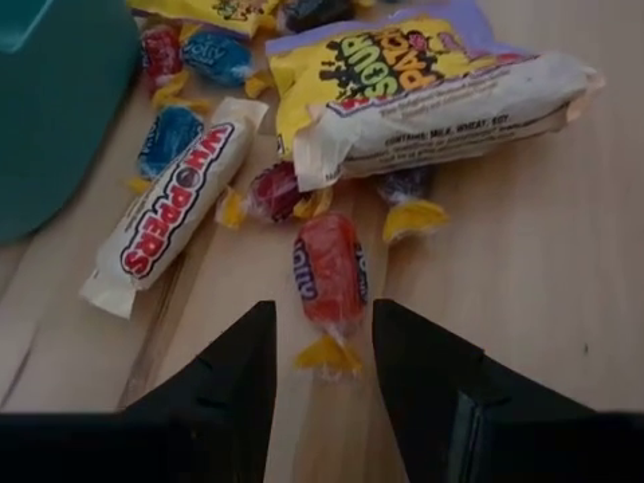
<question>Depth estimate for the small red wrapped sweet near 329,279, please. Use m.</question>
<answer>The depth is 0.116 meters.</answer>
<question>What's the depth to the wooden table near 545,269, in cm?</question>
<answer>The wooden table near 545,269 sits about 11.4 centimeters away.</answer>
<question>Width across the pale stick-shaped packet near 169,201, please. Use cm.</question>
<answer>I'd put it at 1.9 centimeters.</answer>
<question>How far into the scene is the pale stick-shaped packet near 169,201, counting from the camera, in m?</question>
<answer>0.131 meters from the camera.</answer>
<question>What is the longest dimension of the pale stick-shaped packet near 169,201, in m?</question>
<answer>About 0.081 meters, I think.</answer>
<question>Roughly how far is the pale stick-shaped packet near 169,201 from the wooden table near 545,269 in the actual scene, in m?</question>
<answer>Best guess: 0.107 meters.</answer>
